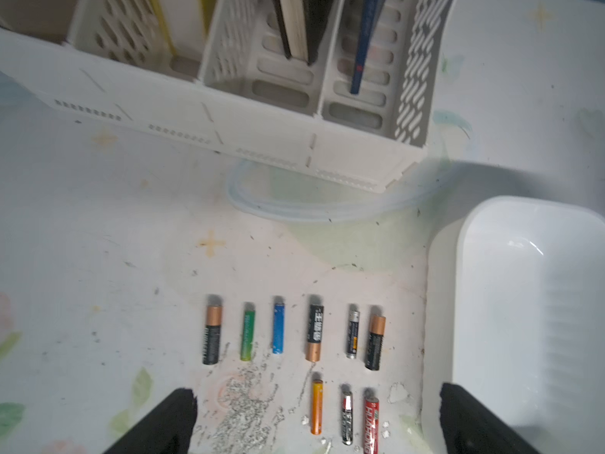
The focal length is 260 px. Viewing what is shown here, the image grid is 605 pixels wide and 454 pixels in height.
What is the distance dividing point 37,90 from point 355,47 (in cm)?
28.9

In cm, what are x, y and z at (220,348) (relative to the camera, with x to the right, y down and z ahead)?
(-7.6, 10.7, 24.3)

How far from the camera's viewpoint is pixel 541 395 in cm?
24.7

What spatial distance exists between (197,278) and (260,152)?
0.413ft

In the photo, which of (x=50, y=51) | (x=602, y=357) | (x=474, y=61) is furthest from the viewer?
(x=474, y=61)

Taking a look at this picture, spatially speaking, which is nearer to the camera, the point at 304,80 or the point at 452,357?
the point at 452,357

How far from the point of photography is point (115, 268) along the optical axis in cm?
24.6

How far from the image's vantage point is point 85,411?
0.228 m

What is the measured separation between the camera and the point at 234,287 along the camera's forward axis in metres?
0.251

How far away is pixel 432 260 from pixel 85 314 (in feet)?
1.075

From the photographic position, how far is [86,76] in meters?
0.199

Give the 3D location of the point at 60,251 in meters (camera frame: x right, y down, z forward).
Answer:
(-0.217, 0.021, 0.245)

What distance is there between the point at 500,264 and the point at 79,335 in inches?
16.40

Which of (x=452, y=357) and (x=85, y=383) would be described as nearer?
(x=452, y=357)

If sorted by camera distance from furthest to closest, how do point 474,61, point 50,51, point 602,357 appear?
point 474,61 > point 602,357 > point 50,51

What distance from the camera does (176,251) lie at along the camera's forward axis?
25.2 cm

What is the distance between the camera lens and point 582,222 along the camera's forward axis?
0.743 feet

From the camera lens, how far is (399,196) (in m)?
0.272

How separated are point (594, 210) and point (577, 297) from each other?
0.119m

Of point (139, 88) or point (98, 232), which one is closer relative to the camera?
point (139, 88)

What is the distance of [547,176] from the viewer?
0.941ft

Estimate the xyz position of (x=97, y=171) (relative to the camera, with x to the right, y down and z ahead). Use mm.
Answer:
(-190, -48, 256)

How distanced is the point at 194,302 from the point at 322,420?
0.162m
